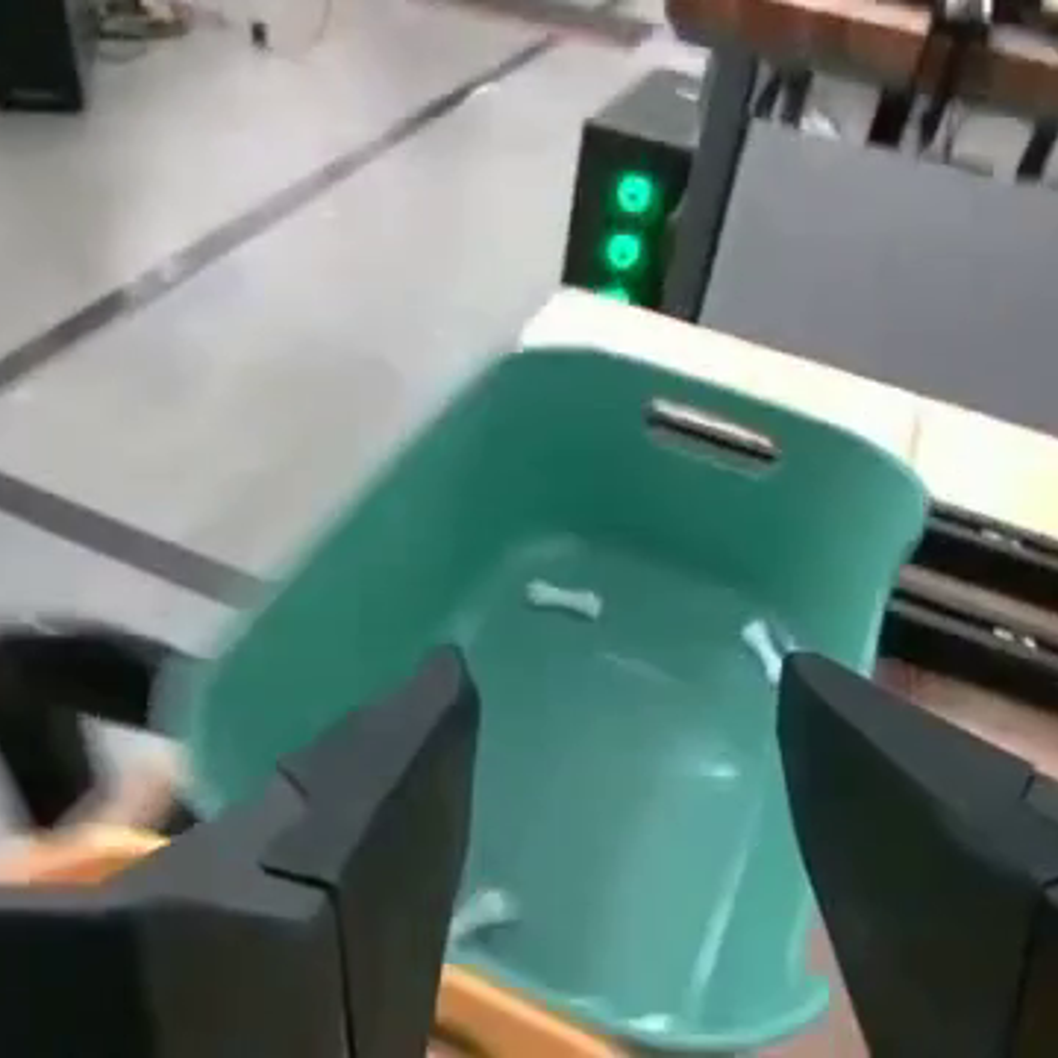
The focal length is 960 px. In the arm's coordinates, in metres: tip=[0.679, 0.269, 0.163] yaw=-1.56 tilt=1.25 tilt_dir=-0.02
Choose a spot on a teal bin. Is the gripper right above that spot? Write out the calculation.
Teal bin: at (577, 677)
Going straight down, the gripper lands at: (575, 1011)
Gap right in the picture ~ 0.009 m
Gap up in the picture ~ 0.138 m
Picture right, in the arm's axes = (cos(yaw), sin(yaw)) = (cos(-1.56), sin(-1.56)) = (0.011, -1.000)
Picture up, in the arm's axes = (-sin(yaw), cos(yaw)) = (1.000, 0.011)
Move = gap right * picture right + gap up * picture up = 0.009 * (0.011, -1.000) + 0.138 * (1.000, 0.011) = (0.138, -0.007) m
New position = tip + move = (0.679, 0.269) + (0.138, -0.007) = (0.817, 0.262) m
Length of the move = sqrt(0.138**2 + (-0.007)**2) = 0.138 m
Lined up (within 0.02 m)? 0.138 >= 0.02, so no
